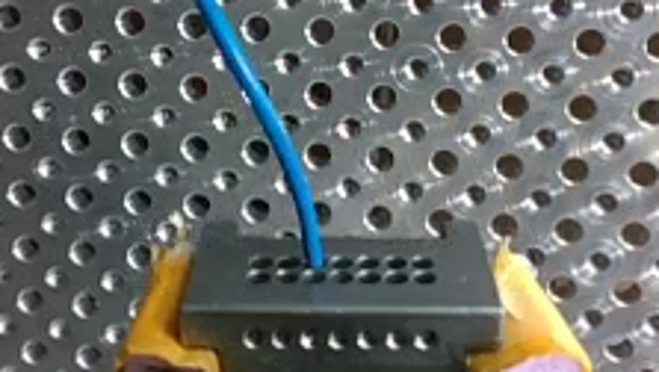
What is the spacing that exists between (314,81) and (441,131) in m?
0.043

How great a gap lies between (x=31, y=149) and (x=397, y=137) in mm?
121

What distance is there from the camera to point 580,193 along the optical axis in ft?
0.912

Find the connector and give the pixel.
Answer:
(341,293)

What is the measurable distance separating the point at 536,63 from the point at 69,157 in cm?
15.3

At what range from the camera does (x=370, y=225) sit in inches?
11.46

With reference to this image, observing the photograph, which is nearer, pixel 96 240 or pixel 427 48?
pixel 427 48

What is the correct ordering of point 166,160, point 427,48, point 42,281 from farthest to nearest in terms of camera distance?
point 42,281
point 166,160
point 427,48

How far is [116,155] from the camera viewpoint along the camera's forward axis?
0.292 metres

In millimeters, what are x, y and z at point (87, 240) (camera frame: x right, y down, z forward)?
(-83, 19, 305)

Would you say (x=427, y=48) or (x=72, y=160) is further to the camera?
(x=72, y=160)

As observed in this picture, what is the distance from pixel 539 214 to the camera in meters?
0.282

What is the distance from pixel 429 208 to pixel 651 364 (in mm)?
90

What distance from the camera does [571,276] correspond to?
0.945ft

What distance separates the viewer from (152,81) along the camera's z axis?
0.926 feet

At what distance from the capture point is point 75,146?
29.6 centimetres

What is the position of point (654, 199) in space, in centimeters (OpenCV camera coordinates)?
(10.0, 0.4, 27.6)

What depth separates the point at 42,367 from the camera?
324 millimetres
